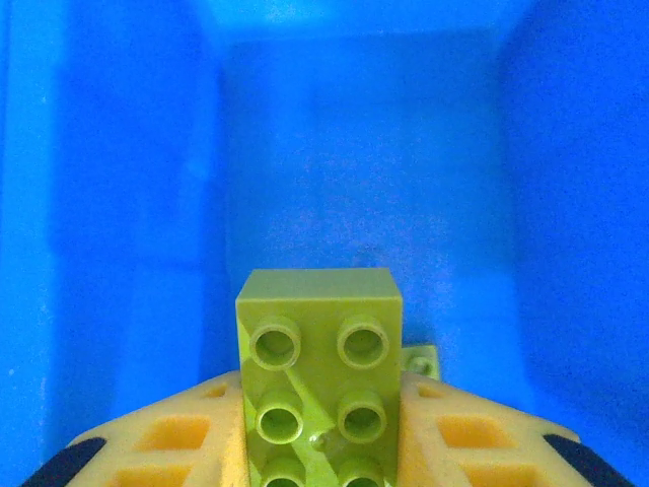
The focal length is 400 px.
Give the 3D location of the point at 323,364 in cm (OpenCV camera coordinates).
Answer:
(0.1, 2.3, 7.6)

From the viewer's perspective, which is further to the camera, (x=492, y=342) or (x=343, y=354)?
(x=492, y=342)

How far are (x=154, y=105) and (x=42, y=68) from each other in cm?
4.3

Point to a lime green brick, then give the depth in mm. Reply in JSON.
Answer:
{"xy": [322, 355], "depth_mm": 76}

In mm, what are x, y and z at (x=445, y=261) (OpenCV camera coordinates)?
(56, 7, 175)

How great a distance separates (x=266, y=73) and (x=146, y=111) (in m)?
0.079

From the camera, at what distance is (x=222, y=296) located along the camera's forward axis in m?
0.173

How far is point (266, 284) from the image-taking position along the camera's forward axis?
0.083 metres

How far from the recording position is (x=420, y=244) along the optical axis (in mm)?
177

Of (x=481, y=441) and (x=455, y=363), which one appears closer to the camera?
(x=481, y=441)

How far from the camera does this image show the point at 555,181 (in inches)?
5.61

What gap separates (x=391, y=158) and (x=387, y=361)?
4.88 inches

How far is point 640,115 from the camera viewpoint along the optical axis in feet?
0.343

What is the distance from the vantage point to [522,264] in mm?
166

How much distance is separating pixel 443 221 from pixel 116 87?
13.5 centimetres

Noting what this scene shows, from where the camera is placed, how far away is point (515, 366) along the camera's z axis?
16.8cm

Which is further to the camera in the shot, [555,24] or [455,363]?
[455,363]

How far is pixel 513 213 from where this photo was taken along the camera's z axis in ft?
0.566
